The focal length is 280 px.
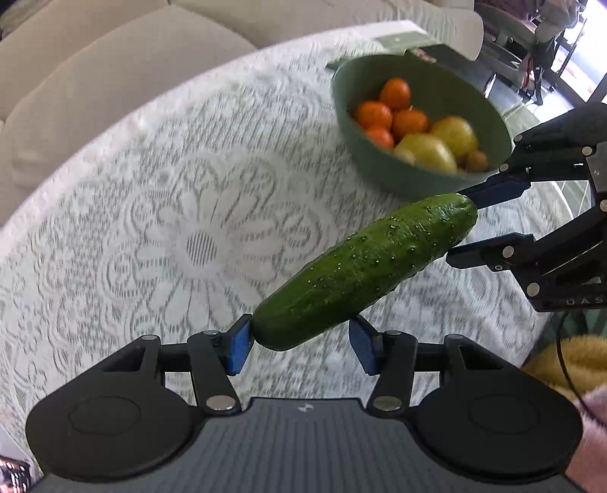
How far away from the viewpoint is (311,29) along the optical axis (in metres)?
0.459

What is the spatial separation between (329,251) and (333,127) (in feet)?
0.754

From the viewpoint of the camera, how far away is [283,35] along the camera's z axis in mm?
452

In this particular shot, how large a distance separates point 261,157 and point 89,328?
26.7cm

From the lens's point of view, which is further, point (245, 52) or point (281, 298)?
point (245, 52)

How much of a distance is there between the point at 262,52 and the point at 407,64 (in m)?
0.259

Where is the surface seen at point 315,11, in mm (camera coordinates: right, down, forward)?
(25, -565, 482)

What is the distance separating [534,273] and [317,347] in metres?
0.173

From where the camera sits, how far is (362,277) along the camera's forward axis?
134 millimetres

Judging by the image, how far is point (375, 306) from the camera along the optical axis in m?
0.240

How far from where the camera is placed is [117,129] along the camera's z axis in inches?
13.01

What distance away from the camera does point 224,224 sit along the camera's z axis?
0.876 ft

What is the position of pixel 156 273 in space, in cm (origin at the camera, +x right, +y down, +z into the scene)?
(-14.4, 2.0, 24.8)

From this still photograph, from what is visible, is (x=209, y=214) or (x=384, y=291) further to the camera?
(x=209, y=214)

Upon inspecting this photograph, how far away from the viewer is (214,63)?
1.320ft

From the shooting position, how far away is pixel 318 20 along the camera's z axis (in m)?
0.471

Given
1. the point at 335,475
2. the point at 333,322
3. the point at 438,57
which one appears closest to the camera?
the point at 335,475

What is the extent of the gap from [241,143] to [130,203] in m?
0.148

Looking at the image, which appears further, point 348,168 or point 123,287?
point 348,168

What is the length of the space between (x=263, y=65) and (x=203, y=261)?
332 millimetres

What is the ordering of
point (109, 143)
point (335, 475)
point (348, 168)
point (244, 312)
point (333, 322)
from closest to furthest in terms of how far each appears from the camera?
point (335, 475) < point (333, 322) < point (244, 312) < point (348, 168) < point (109, 143)

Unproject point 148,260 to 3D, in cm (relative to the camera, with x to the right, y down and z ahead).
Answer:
(-15.6, 0.7, 25.3)

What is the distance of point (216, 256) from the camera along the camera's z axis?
0.255m
